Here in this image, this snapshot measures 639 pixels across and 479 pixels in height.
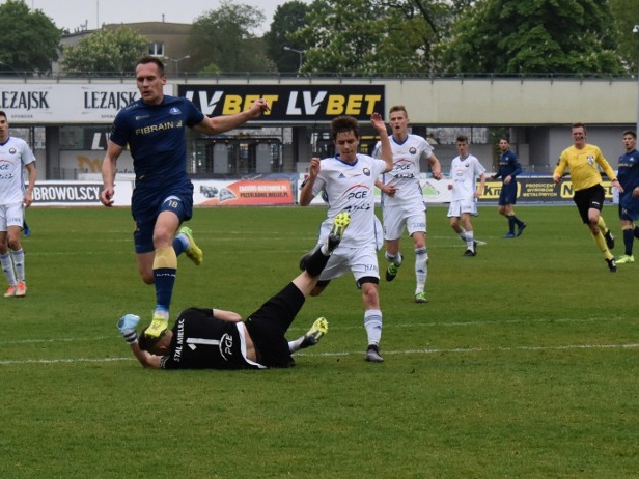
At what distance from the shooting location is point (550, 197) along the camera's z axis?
57.6 m

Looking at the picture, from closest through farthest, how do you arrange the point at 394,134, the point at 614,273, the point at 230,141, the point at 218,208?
the point at 394,134 < the point at 614,273 < the point at 218,208 < the point at 230,141

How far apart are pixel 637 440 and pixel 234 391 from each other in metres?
3.00

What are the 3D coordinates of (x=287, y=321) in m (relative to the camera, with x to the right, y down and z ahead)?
(-0.24, 0.63, 10.65)

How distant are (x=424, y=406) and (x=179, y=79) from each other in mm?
67502

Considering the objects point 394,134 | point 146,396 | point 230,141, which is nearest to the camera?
point 146,396

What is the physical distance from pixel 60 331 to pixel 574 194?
12.2 meters

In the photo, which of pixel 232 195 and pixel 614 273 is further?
pixel 232 195

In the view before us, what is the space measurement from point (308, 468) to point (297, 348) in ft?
12.9

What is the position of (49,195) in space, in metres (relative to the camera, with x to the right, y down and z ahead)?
(-10.64, -1.74, 54.75)

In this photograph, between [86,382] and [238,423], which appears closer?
[238,423]

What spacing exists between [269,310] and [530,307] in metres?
6.22

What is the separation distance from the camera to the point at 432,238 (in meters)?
32.2

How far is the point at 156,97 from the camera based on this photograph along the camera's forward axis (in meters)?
12.1

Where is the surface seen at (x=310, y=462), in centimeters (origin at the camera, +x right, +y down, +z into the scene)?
(-5, 117, 728)

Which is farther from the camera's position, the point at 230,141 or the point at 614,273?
the point at 230,141

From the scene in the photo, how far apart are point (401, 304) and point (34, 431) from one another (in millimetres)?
9127

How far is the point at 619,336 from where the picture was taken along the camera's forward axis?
42.6ft

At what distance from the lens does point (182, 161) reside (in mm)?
12360

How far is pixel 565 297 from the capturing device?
17.4 meters

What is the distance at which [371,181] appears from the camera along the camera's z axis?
12482 mm

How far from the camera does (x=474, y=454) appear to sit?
7464mm

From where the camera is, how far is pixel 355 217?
12.1 m
